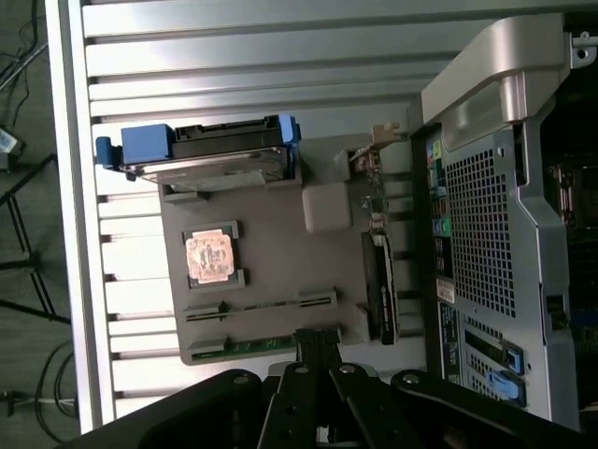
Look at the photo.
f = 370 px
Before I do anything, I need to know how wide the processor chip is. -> approx. 44 millimetres
